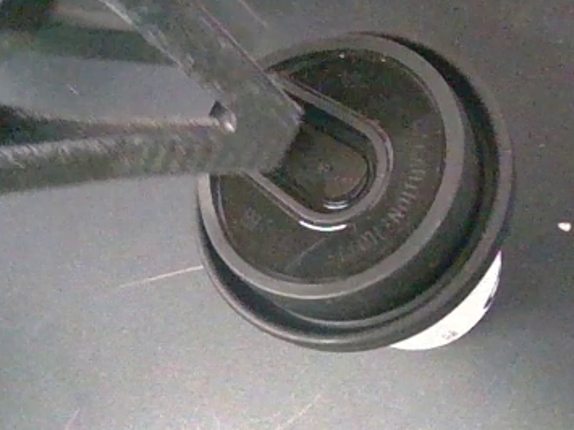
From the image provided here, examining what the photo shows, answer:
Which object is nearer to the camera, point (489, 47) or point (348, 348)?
point (348, 348)

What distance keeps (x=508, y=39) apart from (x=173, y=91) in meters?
0.17

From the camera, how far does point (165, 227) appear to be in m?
0.33

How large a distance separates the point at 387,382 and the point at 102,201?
0.614ft

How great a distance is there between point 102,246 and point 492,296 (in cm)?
20.3

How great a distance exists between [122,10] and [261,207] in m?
0.07

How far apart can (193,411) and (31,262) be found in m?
0.14

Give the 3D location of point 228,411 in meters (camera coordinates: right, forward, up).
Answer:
(-0.026, 0.281, -0.089)

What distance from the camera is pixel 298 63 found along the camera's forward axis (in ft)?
0.56

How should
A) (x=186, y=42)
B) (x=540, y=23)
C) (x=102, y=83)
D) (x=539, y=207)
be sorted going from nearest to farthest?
(x=186, y=42) → (x=539, y=207) → (x=540, y=23) → (x=102, y=83)

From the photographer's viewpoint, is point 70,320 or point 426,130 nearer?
point 426,130

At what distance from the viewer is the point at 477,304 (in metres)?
0.22

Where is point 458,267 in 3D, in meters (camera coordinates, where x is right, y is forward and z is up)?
(0.041, 0.149, -0.013)

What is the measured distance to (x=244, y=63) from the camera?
127 mm

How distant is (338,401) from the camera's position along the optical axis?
263 mm

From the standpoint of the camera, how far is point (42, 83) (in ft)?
1.31

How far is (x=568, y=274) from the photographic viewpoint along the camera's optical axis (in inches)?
9.53

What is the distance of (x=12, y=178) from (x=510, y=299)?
19.4cm

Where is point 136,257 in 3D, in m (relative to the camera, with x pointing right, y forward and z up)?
(-0.078, 0.330, -0.023)

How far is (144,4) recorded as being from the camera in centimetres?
11.3

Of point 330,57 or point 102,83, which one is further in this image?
point 102,83

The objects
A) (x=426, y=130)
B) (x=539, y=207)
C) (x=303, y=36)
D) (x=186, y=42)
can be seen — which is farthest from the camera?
(x=303, y=36)

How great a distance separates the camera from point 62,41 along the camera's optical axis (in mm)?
190
